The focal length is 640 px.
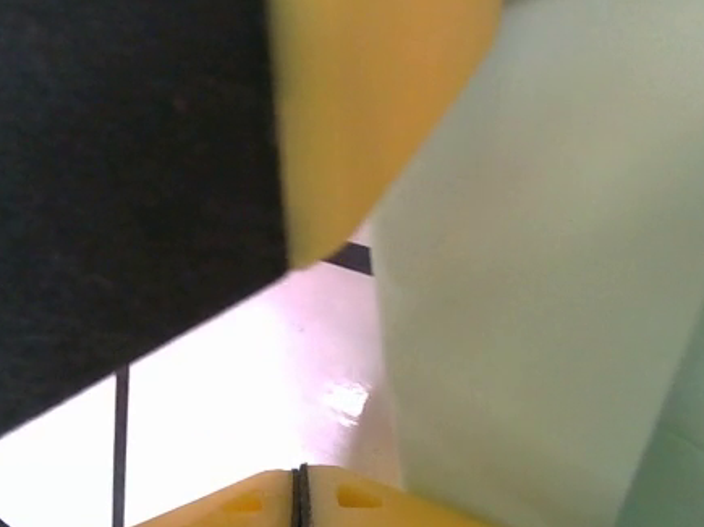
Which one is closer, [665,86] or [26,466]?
[665,86]

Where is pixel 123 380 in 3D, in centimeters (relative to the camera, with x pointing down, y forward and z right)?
(2.4, 12.4, -4.6)

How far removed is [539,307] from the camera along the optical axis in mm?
81

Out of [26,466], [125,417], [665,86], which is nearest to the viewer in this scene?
[665,86]

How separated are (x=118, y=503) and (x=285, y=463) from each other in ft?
0.166

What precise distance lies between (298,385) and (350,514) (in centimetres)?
3.1

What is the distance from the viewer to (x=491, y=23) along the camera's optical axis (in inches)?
2.50

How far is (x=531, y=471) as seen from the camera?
86mm

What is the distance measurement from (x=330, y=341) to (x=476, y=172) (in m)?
0.034

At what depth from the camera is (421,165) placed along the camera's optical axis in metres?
0.085

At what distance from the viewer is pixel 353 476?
3.35 inches

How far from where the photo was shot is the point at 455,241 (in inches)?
3.34

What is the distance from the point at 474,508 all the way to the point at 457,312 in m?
0.028

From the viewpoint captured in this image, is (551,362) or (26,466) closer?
(551,362)

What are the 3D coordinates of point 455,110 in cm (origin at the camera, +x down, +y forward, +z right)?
(-1.9, 8.2, 1.3)

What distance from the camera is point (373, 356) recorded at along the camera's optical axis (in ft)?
0.310

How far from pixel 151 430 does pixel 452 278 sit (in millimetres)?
71

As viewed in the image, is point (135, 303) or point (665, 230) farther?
point (665, 230)

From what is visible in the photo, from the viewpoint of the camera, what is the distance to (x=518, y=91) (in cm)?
7.7

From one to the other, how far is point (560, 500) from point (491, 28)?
0.059m

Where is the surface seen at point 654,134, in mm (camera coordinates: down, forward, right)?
(-14, 72, 32)

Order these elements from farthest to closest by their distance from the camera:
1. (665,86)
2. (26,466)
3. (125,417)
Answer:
(26,466) > (125,417) > (665,86)

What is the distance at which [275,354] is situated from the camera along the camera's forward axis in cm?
10.4
